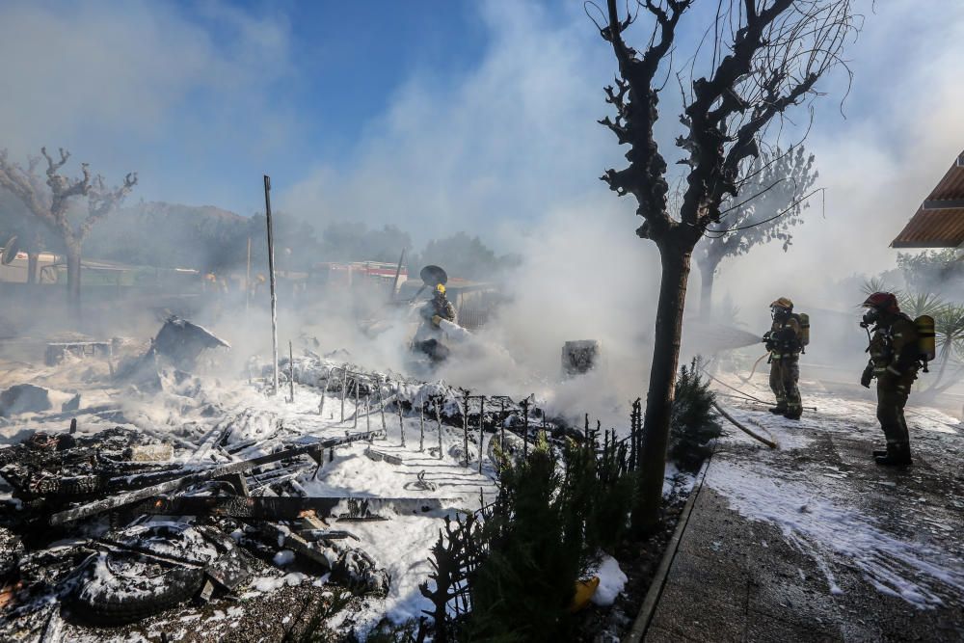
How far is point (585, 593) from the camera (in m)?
2.969
